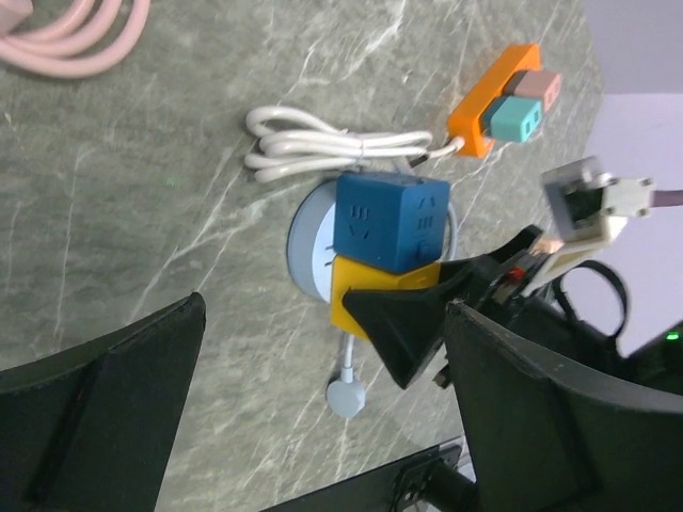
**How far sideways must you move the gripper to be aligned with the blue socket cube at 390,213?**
right: 3.7 cm

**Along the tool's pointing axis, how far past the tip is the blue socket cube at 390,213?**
11.7 cm

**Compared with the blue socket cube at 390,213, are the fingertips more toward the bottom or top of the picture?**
bottom

